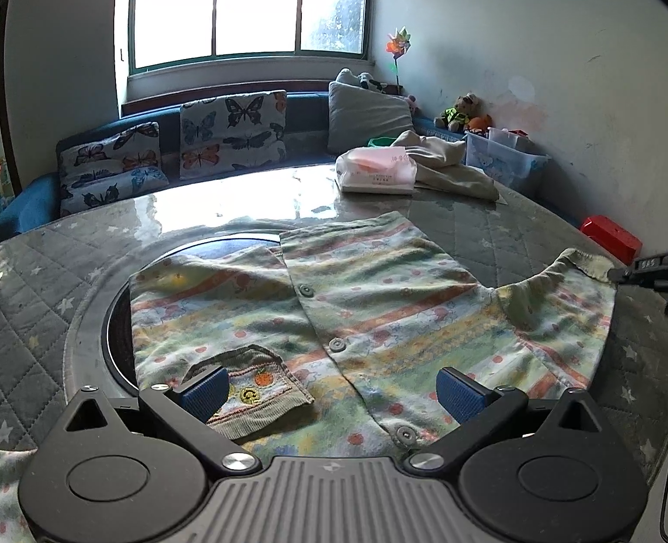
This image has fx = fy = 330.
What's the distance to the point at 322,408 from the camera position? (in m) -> Around 0.190m.
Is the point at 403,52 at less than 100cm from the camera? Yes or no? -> No.
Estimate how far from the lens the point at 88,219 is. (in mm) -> Around 432mm.
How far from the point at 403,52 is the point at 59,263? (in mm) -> Around 2432mm.
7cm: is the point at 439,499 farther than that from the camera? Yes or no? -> No.
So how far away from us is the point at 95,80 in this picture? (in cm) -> Around 124.0cm.
